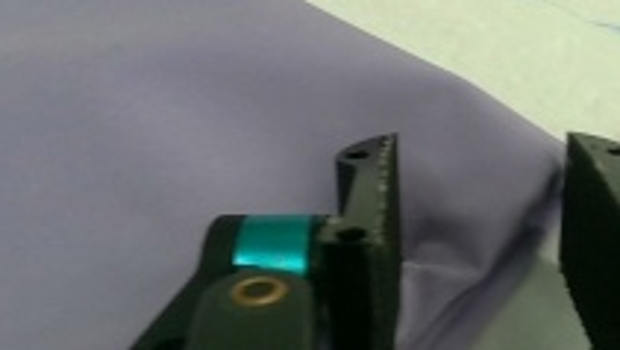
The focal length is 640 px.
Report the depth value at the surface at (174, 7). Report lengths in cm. 15.1 centimeters
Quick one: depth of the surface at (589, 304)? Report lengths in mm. 82 millimeters
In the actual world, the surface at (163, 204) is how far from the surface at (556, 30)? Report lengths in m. 0.086 meters
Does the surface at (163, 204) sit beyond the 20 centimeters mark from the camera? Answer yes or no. No
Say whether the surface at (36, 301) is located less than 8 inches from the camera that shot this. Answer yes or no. Yes
